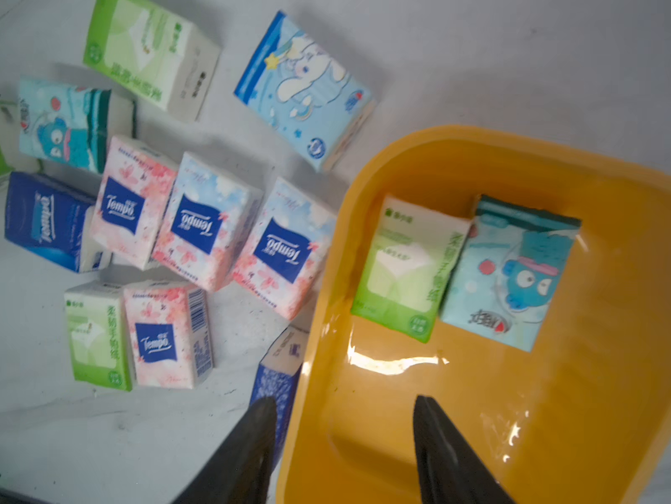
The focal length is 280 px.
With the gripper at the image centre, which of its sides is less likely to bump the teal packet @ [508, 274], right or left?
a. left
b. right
a.
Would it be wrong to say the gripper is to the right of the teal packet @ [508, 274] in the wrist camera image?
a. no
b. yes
b.
